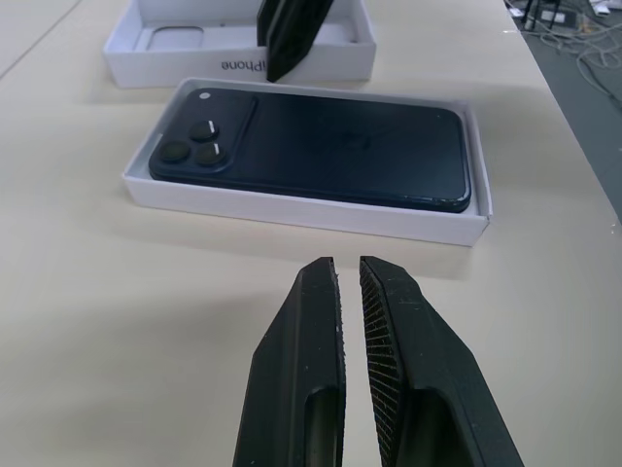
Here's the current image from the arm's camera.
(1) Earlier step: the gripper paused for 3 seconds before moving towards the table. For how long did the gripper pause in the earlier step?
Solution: 3 seconds
(2) Need depth of the shallow white box seen at (293,209) from the camera. Give it in mm.
Solution: 186
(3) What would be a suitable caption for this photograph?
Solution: Gripper facing a boxed dark blue phone
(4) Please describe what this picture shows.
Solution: A dark blue phone lies in an open white box on a pale tabletop, with another white box behind it and dark gripper fingers in the foreground.
(5) what is distance of pixel (265,358) to the camera
Give it in mm.
Solution: 65
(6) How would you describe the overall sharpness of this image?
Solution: Slightly soft and hazy
(7) Give an estimate of the distance between the shallow white box seen at (293,209) and pixel (249,58). Give it in mm.
Solution: 131
(8) Is it pixel (263,146) or pixel (378,309) that's farther from the camera?
Solution: pixel (263,146)
